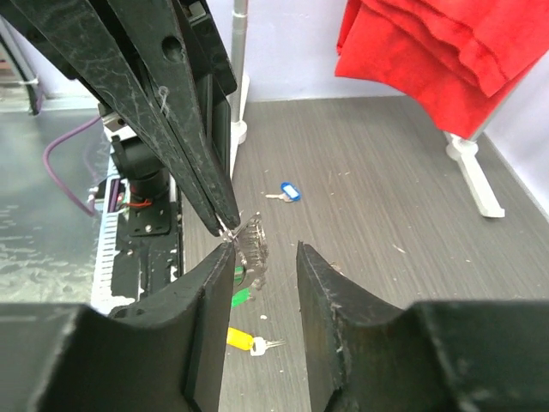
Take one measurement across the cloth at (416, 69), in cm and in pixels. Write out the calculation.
Physical size ≈ 30.4 cm
Endpoints: (336, 69), (528, 69)
Apparent size = 528 − 336 = 192 px
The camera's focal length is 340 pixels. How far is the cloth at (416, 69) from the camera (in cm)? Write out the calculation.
Depth = focal length × physical size ÷ apparent size = 340 × 30.4 ÷ 192 = 53.8 cm
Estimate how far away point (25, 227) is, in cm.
56.2
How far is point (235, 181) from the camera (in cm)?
65.7
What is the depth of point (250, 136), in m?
0.734
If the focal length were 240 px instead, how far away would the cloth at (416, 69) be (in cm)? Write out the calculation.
Depth = focal length × physical size ÷ apparent size = 240 × 30.4 ÷ 192 = 38.0 cm
